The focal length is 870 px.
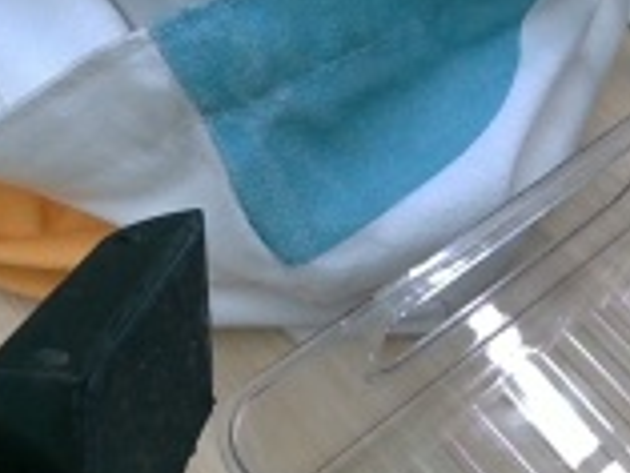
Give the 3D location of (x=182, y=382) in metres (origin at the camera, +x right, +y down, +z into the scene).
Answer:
(-0.013, 0.015, 0.092)

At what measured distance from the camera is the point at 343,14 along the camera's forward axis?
0.182 metres

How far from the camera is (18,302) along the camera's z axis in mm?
243

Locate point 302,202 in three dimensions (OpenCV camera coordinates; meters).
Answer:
(-0.002, -0.007, 0.188)

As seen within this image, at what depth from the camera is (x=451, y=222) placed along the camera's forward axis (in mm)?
194

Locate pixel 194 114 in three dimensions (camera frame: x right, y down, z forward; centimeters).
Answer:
(-2.4, -2.5, 18.3)

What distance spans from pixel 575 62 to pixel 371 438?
0.108 m

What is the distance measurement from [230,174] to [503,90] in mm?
68

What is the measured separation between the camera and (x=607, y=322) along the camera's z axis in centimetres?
23.3

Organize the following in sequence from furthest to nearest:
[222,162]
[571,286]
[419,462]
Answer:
1. [571,286]
2. [419,462]
3. [222,162]

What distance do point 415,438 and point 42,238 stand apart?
10.9 centimetres

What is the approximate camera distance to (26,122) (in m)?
0.196

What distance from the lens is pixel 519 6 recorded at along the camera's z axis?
20.5 centimetres

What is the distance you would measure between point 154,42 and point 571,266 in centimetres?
13.2

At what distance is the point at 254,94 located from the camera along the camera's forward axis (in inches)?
7.07

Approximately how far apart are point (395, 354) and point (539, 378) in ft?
0.127

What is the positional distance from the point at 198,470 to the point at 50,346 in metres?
0.152

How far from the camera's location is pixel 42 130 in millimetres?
197

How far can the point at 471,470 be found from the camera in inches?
8.45

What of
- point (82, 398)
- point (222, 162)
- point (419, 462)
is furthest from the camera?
point (419, 462)

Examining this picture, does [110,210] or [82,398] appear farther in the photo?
[110,210]

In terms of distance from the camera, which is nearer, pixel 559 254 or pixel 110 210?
pixel 110 210

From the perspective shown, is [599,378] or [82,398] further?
[599,378]
